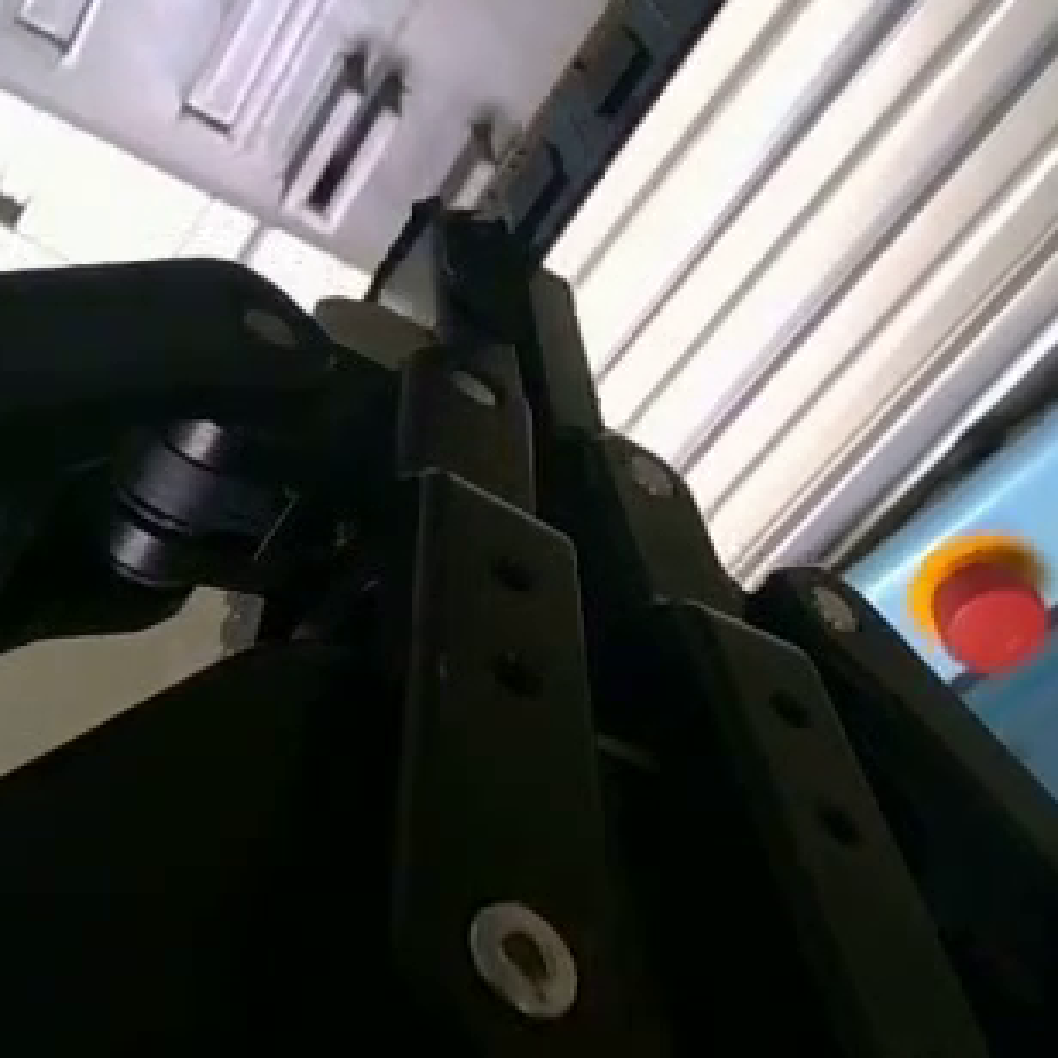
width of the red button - 27 mm
